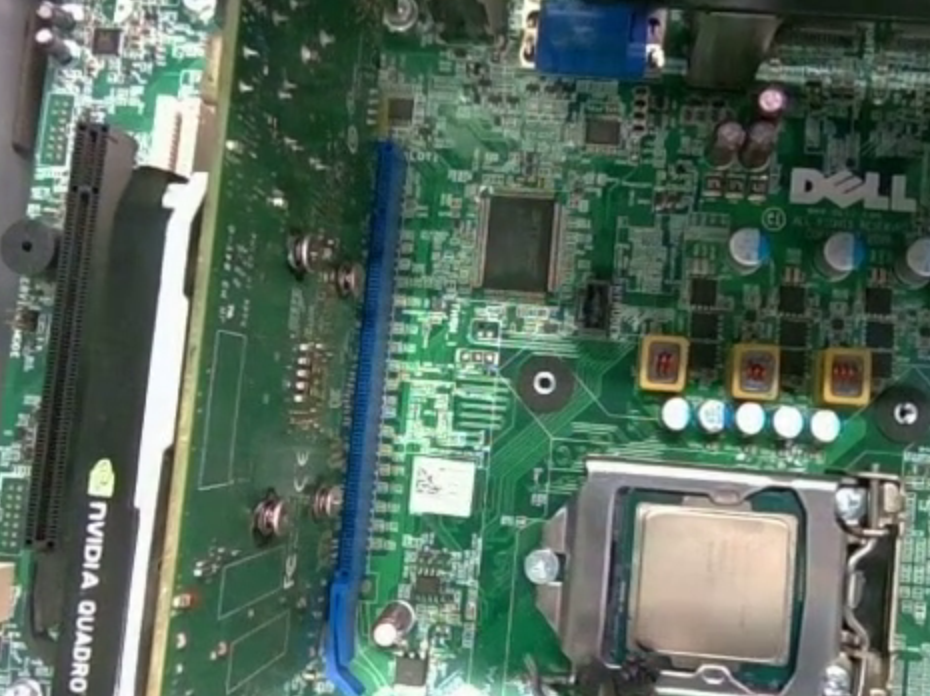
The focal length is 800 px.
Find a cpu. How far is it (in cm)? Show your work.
Position in the image: (717, 581)
Opposite edges: (632, 578), (792, 590)
Apparent span = sqrt((792 - 632)**2 + (590 - 578)**2) = 160 px
True span ~ 3.2 cm
Depth = focal length * true span / apparent span = 800 * 3.2 / 160 = 16.0 cm
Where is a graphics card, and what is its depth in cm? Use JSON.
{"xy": [125, 487], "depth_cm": 9.8}
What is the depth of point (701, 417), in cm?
15.8
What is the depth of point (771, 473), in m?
0.16
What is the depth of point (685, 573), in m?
0.16
